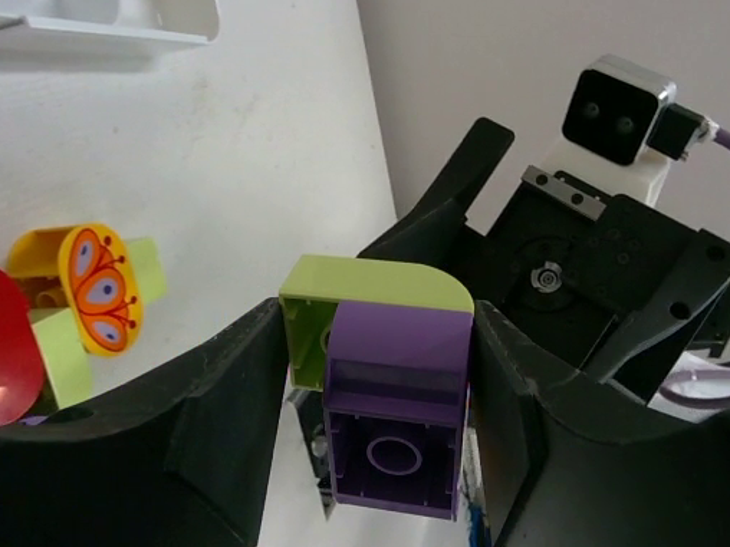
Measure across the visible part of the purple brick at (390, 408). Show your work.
Actual size ~ 3.2 cm
Edges: (324, 403), (465, 415)
Size in the image = sqrt((465 - 324)**2 + (415 - 403)**2) = 142 px
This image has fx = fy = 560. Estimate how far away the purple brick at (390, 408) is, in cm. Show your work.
Depth = focal length * actual size / size in the image = 560 * 3.2 / 142 = 12.6 cm
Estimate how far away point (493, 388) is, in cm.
11.4
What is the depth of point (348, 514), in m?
0.55
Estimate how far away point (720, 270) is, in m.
0.23
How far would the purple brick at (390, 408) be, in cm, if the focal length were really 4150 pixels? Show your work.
Depth = focal length * actual size / size in the image = 4150 * 3.2 / 142 = 93.5 cm
